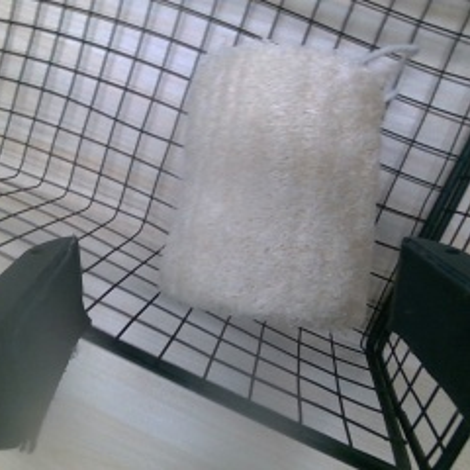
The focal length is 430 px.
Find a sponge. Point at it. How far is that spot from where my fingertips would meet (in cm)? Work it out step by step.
Where the fingertips would meet: pixel (232, 259), depth ~ 11.2 cm
Sponge: pixel (267, 253), depth ~ 11.3 cm
Forward = object depth - fingertip depth = 11.3 - 11.2 = 0.1 cm
Right of the fingertips ~ 0.9 cm
Down from the fingertips ~ -0.1 cm
Straight-line distance = sqrt(forward**2 + right**2 + down**2) = sqrt(0.1**2 + 0.9**2 + (-0.1)**2) = 0.9 cm
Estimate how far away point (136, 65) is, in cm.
18.2
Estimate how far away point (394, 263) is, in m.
0.168
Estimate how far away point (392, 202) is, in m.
0.164
